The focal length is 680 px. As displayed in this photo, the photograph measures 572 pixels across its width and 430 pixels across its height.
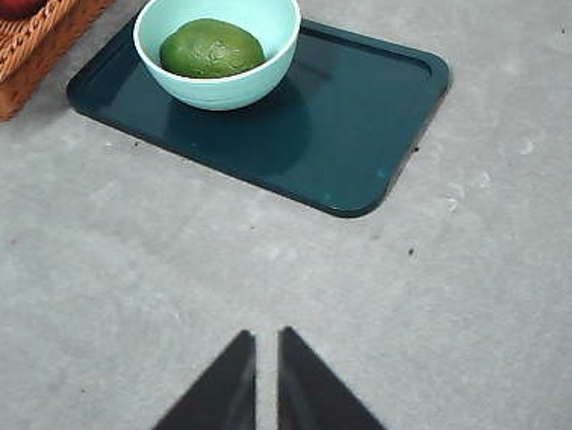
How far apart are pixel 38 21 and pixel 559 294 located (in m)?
0.401

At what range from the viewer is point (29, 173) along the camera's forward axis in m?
0.493

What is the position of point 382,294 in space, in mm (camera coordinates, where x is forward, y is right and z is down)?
(415, 58, 48)

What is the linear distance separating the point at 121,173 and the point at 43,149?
7.0cm

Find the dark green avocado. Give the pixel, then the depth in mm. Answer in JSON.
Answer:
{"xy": [211, 50], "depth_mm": 476}

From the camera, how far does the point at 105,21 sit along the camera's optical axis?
590mm

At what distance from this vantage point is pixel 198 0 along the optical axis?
0.515 metres

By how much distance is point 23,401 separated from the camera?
1.284 feet

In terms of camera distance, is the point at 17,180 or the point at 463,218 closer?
the point at 463,218

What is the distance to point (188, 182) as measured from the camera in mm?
478

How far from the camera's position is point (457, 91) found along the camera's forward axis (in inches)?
20.03

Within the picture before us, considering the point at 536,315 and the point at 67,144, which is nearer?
the point at 536,315

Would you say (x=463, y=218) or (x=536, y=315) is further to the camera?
(x=463, y=218)

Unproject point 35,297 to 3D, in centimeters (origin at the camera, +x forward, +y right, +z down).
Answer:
(43.1, -15.9, 5.2)

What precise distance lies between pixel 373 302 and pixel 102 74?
29.2 cm

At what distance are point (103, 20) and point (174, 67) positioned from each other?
14.8cm

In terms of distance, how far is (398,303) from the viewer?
0.411m

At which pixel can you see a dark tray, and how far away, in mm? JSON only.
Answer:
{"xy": [350, 121], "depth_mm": 495}

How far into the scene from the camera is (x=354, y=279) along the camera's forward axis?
1.388 ft
